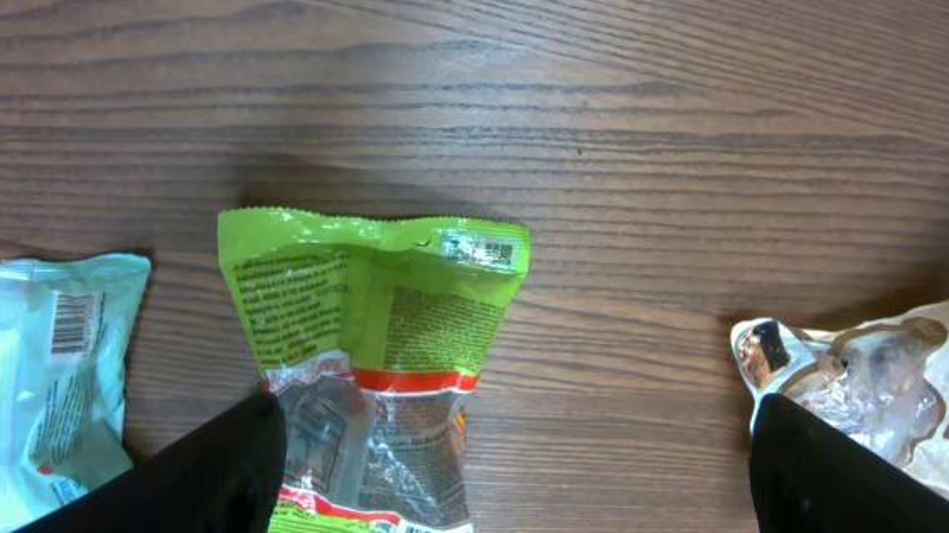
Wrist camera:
- the pale green wipes pack @ 54,311 left-right relation to gripper: left
- gripper lateral delta to the green packet @ 371,297 (centimetres): 6.1 left
- gripper advance to level with the green packet @ 371,297 (centimetres): 13.4
